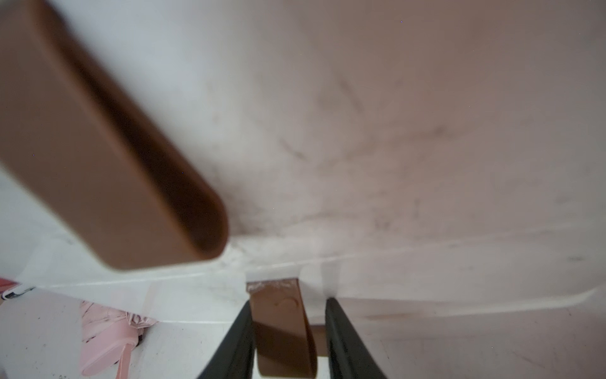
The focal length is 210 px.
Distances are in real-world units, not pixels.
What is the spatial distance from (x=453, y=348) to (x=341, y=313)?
0.419ft

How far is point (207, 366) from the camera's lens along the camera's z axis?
60 millimetres

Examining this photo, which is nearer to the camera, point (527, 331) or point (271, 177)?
point (271, 177)

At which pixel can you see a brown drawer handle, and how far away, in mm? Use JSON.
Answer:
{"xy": [278, 315], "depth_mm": 76}

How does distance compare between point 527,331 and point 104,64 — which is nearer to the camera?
point 104,64

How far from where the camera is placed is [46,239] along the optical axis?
6.2 centimetres

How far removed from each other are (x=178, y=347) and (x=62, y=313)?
8.80 inches

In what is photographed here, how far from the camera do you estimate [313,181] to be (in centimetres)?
4.3

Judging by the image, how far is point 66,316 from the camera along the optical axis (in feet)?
0.971

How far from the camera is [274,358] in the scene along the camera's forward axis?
0.251 feet

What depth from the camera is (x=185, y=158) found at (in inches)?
1.63

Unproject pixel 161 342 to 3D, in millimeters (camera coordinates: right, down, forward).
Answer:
(-141, 154, 228)

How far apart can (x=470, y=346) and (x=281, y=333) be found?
15.3 cm

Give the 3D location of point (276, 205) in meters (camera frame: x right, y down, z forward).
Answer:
(-0.004, 0.003, 0.048)

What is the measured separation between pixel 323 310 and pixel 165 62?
0.112 meters

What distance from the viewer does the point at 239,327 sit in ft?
0.247

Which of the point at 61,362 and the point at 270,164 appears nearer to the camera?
the point at 270,164

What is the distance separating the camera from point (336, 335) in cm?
7.4
